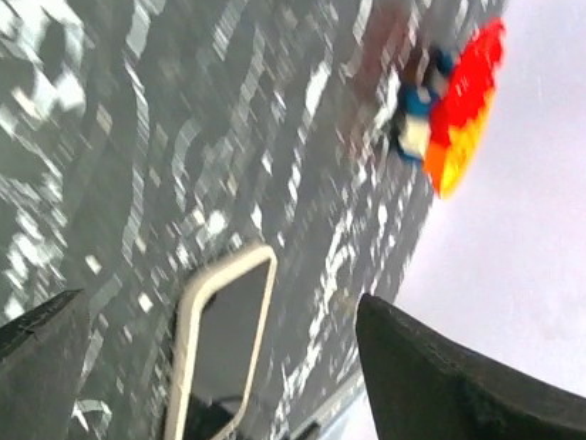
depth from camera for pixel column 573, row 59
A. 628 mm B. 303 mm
A
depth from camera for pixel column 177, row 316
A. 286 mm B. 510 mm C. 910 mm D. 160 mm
A
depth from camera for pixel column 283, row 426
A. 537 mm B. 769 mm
A
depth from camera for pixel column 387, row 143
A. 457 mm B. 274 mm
A
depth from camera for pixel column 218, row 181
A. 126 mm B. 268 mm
B
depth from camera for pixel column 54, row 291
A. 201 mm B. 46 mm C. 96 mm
A
